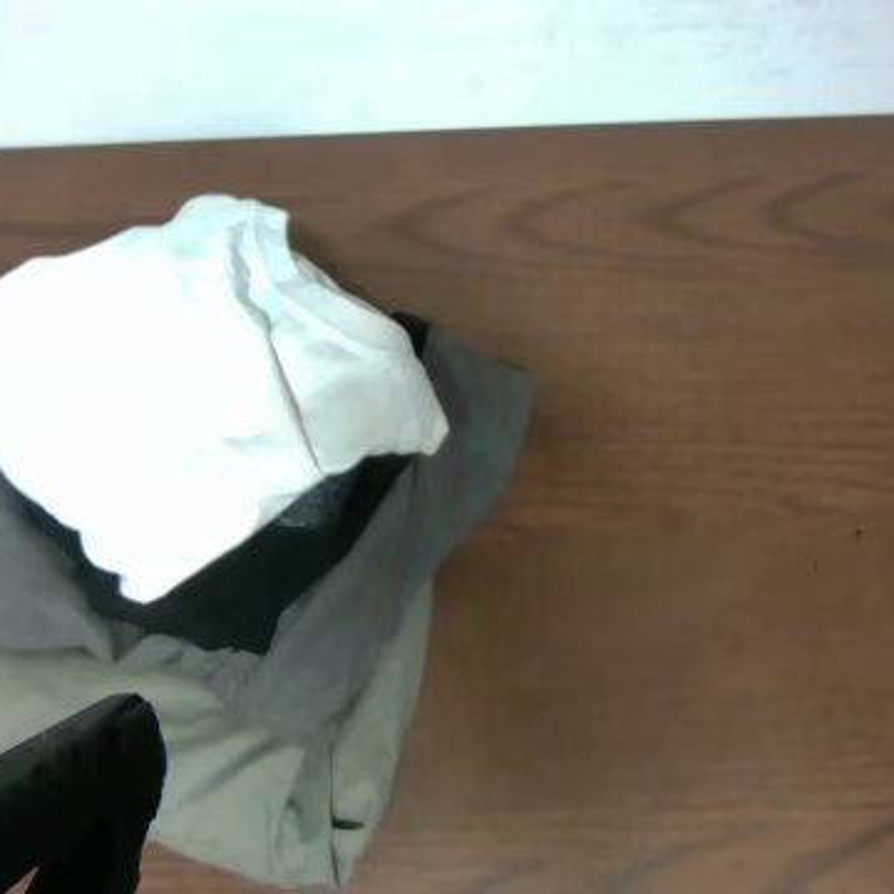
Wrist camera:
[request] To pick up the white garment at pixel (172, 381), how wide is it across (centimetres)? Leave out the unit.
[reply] 17.7
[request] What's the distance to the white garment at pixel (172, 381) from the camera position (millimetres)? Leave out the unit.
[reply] 375
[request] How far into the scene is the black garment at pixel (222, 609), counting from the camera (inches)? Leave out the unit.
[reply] 15.1
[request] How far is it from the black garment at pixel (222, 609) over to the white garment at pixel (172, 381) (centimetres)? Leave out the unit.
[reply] 11.1
